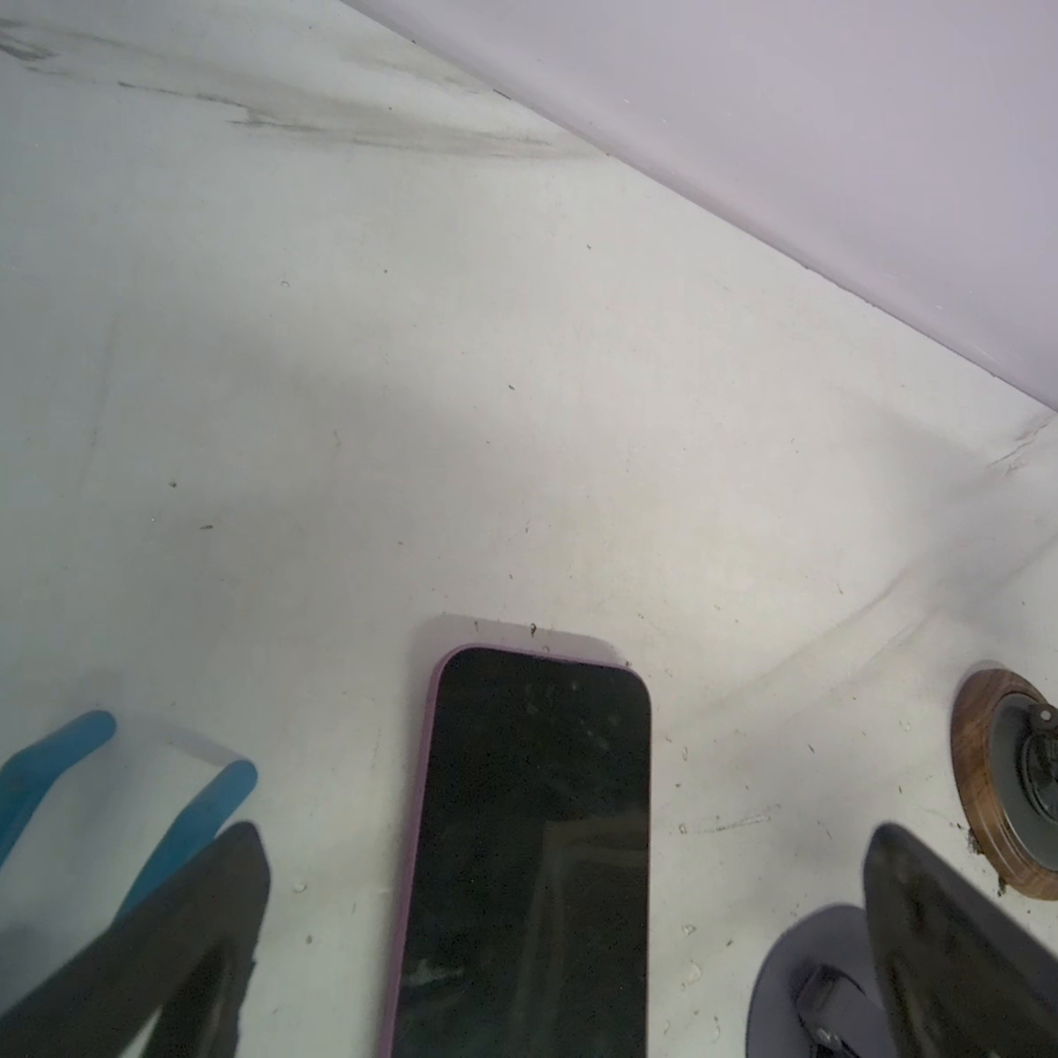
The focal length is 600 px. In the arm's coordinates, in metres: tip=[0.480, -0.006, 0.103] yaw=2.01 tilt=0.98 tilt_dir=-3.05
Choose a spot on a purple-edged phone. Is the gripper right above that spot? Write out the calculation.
Purple-edged phone: at (518, 960)
Where the gripper would land: (448, 839)
Gap right in the picture ≈ 0.022 m
Gap up in the picture ≈ -0.027 m
Picture right, in the arm's axes = (cos(yaw), sin(yaw)) = (cos(2.01), sin(2.01)) = (-0.425, 0.905)
Picture up, in the arm's axes = (-sin(yaw), cos(yaw)) = (-0.905, -0.425)
Move = gap right × picture right + gap up × picture up = 0.022 × (-0.425, 0.905) + (-0.027) × (-0.905, -0.425) = (0.015, 0.031) m
New position = tip + move = (0.480, -0.006) + (0.015, 0.031) = (0.495, 0.025) m
Distance to move = √(0.015² + 0.031²) = 0.034 m
Lined up (within 0.02 m)? 0.034 ≥ 0.02, so no
